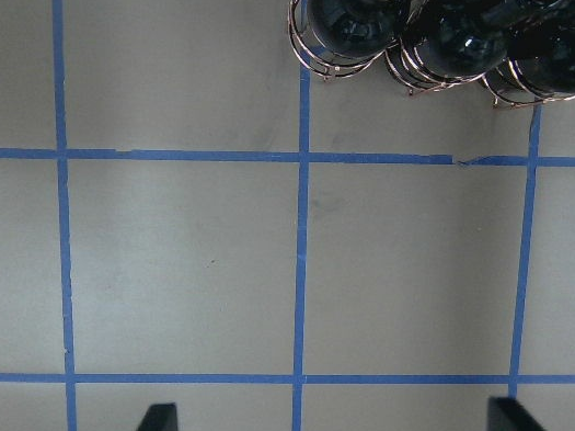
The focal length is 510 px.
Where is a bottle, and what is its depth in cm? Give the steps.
Pixel: (358, 4)
Edges: (307, 9), (409, 9)
Apparent size = 409 - 307 = 102 px
True size ≈ 6.9 cm
Distance = focal length × true size / apparent size = 510 × 6.9 / 102 = 34.5 cm
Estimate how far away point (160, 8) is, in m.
0.492
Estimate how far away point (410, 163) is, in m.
0.522
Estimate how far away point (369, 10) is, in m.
0.324
